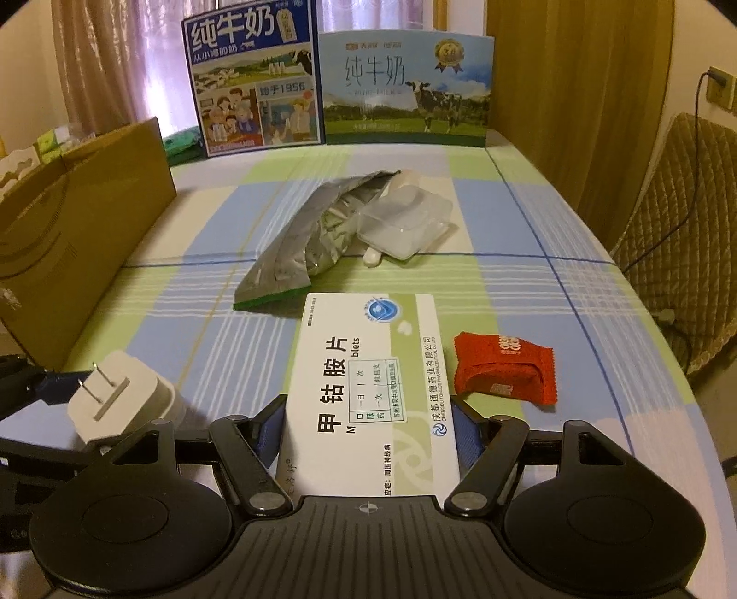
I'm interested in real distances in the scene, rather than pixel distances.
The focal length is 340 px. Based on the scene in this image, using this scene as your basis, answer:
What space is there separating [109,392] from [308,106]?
20.29 inches

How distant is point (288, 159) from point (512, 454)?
0.532 metres

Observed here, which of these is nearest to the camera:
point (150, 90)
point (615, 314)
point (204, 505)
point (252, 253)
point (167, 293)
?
point (204, 505)

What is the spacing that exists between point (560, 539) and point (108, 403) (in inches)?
7.82

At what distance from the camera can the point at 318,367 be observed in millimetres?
141

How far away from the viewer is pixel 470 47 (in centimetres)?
39.1

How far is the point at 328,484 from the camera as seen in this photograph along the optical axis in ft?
0.353

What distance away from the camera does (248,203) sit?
39.5 cm

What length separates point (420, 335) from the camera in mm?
152

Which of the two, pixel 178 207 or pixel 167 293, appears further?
pixel 178 207

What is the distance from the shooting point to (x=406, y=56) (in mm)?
414

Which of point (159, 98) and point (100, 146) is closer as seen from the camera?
point (100, 146)

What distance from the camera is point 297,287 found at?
233mm

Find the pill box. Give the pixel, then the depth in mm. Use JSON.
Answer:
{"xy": [368, 391], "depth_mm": 133}

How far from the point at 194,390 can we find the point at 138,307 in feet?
0.426

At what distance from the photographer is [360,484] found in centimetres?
10.8

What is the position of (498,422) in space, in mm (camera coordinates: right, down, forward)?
(39, 31, 95)

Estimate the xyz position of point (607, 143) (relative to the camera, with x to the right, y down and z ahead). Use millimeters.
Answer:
(576, -419, 597)
